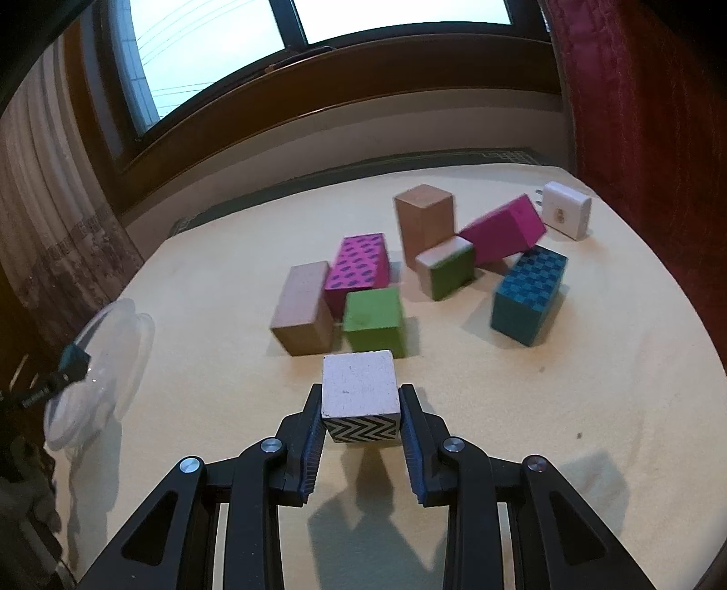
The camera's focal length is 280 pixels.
[request] Looking at the white block at (359, 406), how wide is it? (in centimetres) No need to be exact. Format: JSON
[reply] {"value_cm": 3}
[request] distance camera the teal checkered block at (526, 293)
(in centimetres) No need to be exact. Format: JSON
[reply] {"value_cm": 13}
